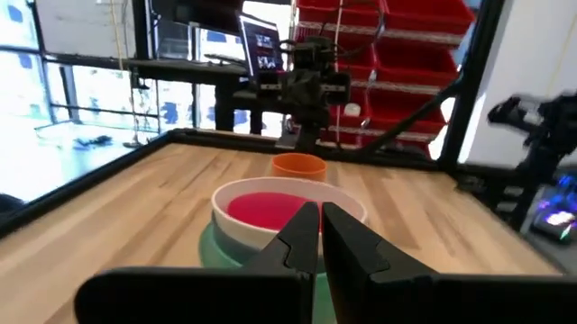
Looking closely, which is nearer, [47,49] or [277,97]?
[277,97]

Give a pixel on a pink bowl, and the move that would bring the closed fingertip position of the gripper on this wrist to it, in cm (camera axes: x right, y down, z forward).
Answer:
(270,209), offset (-3.3, 2.9, 21.1)

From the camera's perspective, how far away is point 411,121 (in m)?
0.74

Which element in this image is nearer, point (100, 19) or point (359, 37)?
point (359, 37)

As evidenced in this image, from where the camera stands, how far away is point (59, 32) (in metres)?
3.15

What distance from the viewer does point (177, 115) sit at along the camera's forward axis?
3.41 m

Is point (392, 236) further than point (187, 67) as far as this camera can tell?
No

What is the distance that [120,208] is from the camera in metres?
0.46

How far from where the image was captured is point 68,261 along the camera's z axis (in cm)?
33.7

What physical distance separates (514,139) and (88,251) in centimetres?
319.0

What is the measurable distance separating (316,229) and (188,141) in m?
0.77

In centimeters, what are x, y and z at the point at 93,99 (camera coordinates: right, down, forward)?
(-234.0, -77.8, 342.1)

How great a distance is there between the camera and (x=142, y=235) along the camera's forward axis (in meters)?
0.40

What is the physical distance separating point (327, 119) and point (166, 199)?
1.359ft

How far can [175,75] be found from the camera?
1097 millimetres

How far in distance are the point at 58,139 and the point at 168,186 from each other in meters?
3.70

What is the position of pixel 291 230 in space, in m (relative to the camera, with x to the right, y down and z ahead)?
(0.000, 0.018, 0.079)

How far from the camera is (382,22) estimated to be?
6.656 ft
